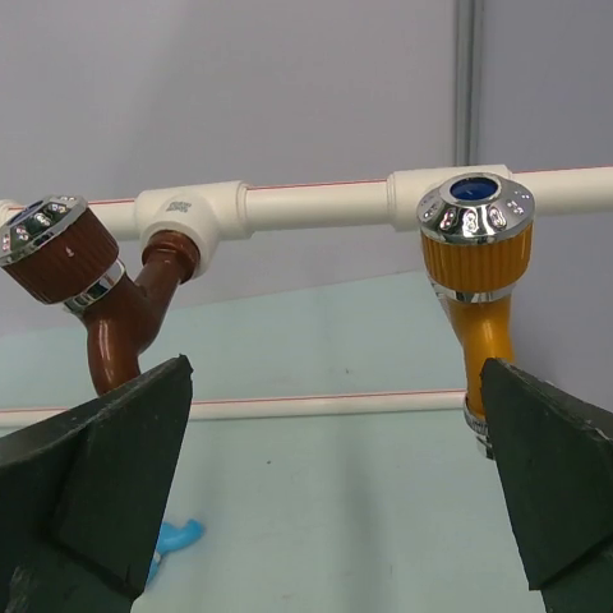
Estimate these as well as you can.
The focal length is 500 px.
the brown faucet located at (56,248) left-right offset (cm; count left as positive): 10.4
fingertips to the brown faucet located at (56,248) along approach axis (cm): 5.4
